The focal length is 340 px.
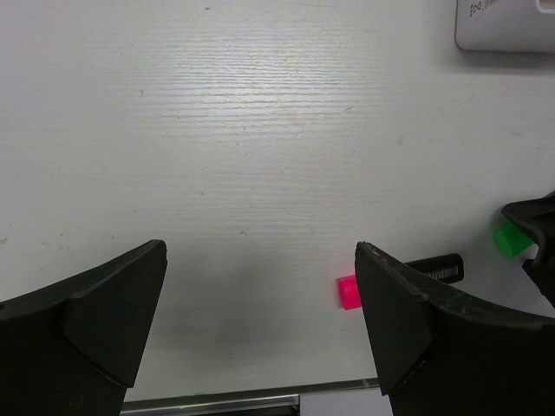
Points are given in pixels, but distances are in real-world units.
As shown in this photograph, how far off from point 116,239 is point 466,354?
24.0cm

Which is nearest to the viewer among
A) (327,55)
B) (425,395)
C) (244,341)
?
(425,395)

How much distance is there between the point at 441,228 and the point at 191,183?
0.207 metres

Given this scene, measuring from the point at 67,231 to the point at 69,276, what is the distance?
33 mm

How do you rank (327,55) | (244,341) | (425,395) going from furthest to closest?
(244,341) → (327,55) → (425,395)

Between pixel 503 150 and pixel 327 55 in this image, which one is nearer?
pixel 327 55

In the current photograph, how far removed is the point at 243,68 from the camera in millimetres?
245

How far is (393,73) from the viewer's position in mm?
259

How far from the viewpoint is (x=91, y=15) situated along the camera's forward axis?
0.227 metres

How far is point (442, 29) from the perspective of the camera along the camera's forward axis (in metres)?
0.259

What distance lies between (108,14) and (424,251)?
0.296 meters

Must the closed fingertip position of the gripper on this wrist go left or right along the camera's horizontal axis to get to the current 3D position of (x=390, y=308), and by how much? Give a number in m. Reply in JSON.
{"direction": "right", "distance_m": 0.042}

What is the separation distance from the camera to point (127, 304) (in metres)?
0.112

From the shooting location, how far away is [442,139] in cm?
27.2

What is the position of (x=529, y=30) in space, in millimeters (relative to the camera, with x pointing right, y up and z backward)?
(172, 120, -224)

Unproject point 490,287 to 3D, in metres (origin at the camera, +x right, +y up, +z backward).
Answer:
(0.193, -0.067, -0.296)

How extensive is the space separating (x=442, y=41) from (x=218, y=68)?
17.4 cm

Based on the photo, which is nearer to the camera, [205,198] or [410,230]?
[205,198]

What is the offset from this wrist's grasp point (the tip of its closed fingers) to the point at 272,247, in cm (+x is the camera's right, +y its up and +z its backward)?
(0.7, -1.1, -11.6)

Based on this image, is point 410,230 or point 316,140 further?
point 410,230

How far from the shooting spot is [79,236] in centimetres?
24.6

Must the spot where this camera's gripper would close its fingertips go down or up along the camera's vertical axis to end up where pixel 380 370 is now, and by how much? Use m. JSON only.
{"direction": "down", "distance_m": 0.037}

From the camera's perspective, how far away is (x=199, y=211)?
0.836 ft

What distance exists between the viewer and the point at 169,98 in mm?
241

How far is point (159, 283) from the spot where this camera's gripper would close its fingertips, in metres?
0.045

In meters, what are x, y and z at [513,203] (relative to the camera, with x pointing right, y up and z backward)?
(0.199, 0.007, -0.275)

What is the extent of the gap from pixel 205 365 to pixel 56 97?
0.227 m
